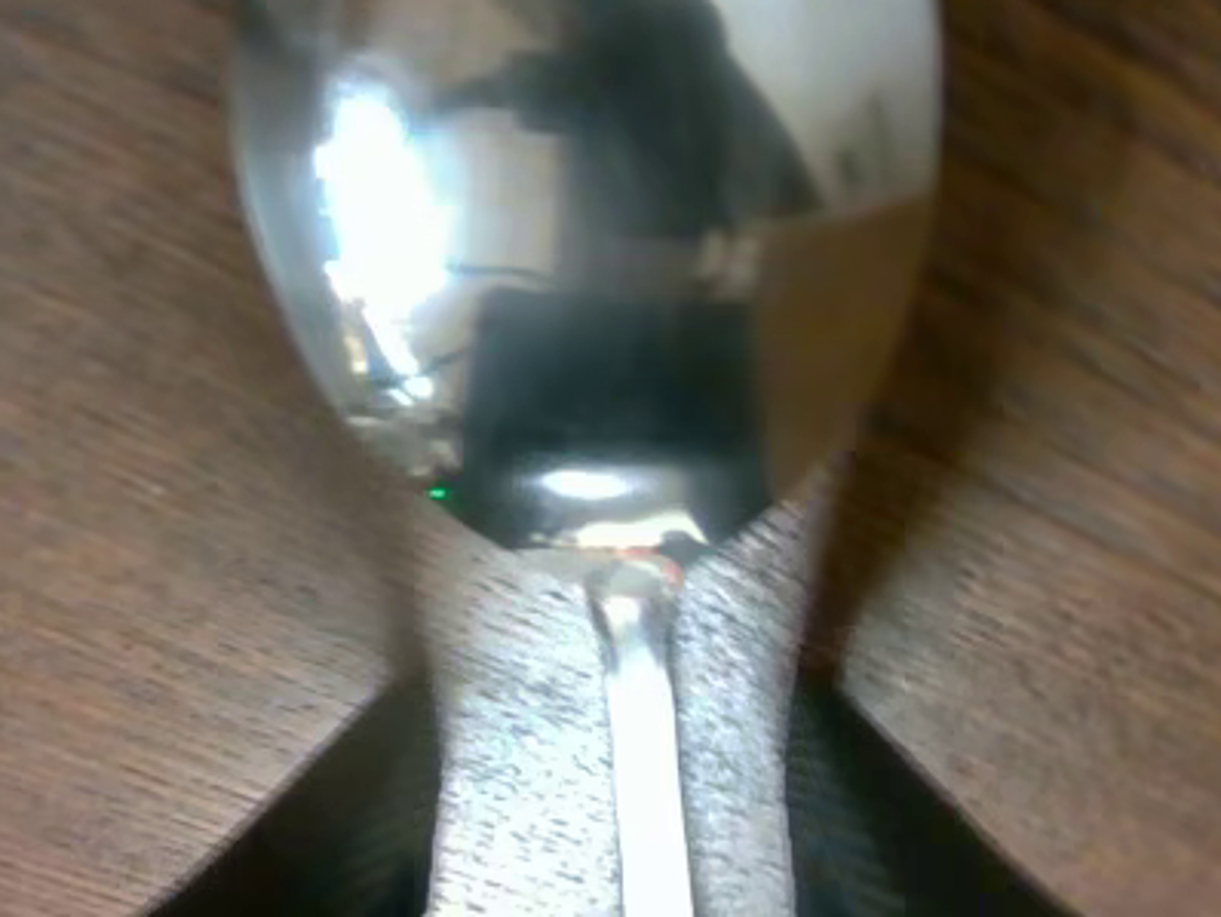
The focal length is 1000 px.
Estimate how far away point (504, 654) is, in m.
0.093
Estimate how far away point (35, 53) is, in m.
0.068
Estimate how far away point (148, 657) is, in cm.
9.4
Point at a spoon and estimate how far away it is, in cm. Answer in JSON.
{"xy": [587, 13], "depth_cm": 5.3}
